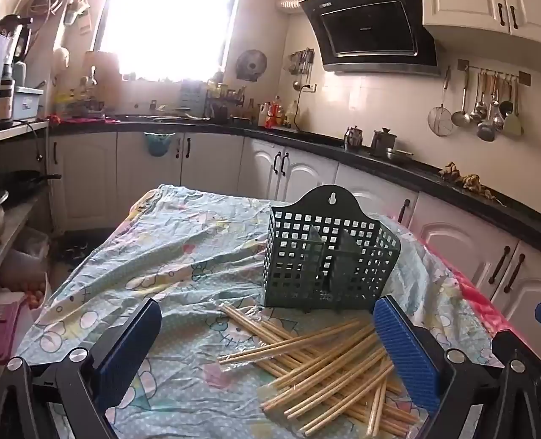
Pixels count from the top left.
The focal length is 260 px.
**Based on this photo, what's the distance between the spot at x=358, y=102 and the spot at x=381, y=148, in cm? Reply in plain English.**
The direct distance between the spot at x=358, y=102 and the spot at x=381, y=148 works out to 46 cm.

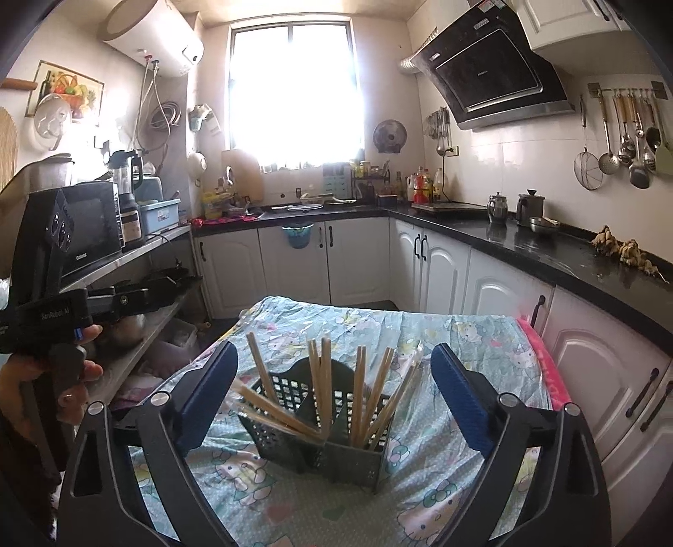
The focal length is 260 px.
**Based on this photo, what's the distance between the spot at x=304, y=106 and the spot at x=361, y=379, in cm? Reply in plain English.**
The direct distance between the spot at x=304, y=106 and the spot at x=361, y=379 works out to 221 cm.

